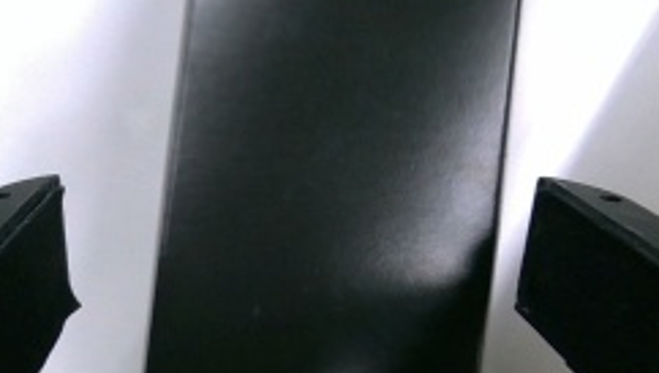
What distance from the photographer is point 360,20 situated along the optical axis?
8.9cm

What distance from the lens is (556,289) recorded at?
0.320 ft

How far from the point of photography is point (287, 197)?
8.7cm

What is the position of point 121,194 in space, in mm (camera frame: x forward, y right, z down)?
(142, -52, 2)

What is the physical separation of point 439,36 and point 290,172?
30 millimetres

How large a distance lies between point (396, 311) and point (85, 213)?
0.09 meters

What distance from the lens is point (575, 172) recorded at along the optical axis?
14.9cm

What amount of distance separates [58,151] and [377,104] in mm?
92

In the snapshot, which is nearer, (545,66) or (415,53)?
(415,53)

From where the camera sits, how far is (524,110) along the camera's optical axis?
15.0cm

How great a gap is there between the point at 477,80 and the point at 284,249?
0.04 m

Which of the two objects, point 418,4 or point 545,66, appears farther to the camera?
point 545,66

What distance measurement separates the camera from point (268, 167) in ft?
0.29

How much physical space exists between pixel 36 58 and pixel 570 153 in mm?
133

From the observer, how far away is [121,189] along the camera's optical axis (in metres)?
0.14

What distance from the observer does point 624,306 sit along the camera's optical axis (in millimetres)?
84

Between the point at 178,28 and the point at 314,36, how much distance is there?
70 mm

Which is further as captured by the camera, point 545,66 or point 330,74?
point 545,66

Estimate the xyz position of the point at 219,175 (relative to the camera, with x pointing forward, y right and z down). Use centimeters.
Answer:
(8.6, -1.6, -0.2)

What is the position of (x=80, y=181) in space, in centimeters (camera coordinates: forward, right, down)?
(14.2, -6.2, -0.1)

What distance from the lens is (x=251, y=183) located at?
8.7cm
